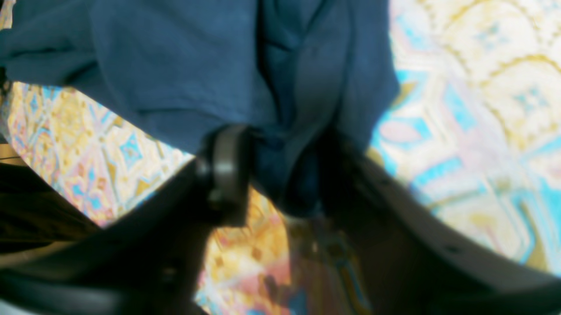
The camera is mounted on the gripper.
which is nearer, the spot at pixel (343, 254) or the spot at pixel (553, 166) Answer: the spot at pixel (553, 166)
which is nearer, the spot at pixel (416, 125) or the spot at pixel (235, 78) Answer: the spot at pixel (416, 125)
which is nearer, the spot at pixel (58, 163) or the spot at pixel (275, 190) Answer: the spot at pixel (275, 190)
What's the camera's distance to the spot at pixel (340, 301)? [centimetres] Answer: 12.4 centimetres
Estimate, in the real 3D scene, the distance from the spot at pixel (235, 78) to the spot at pixel (58, 163). [centimetres] Answer: 28.5 centimetres
